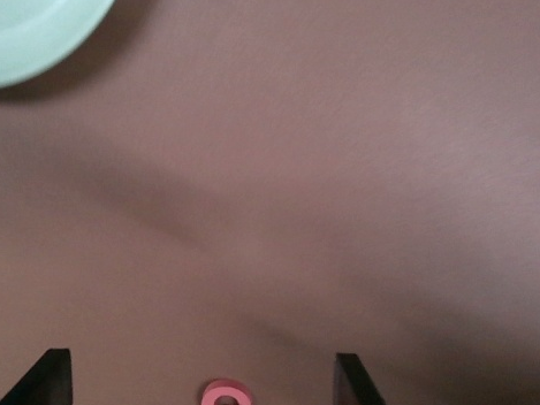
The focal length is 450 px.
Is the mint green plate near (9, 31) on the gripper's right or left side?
Left

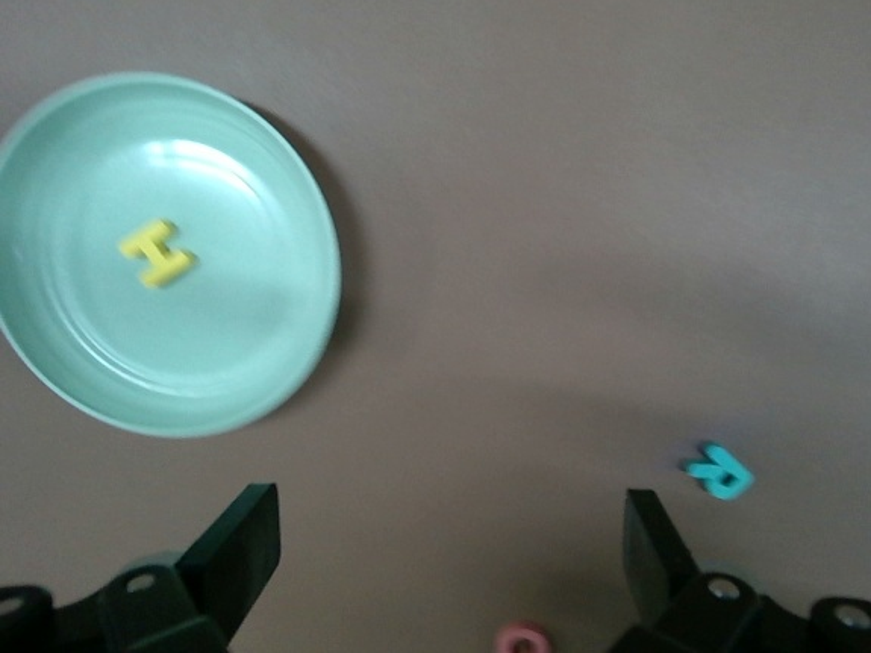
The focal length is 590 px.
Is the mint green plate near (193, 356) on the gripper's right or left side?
Left

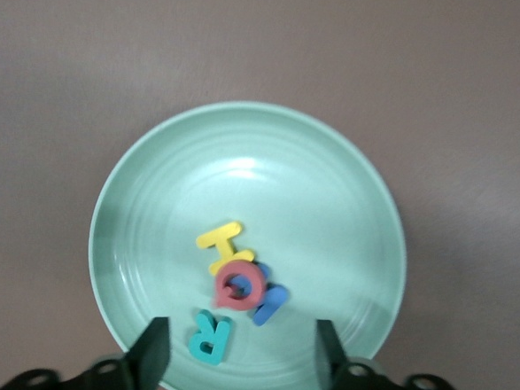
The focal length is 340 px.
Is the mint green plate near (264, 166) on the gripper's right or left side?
Right

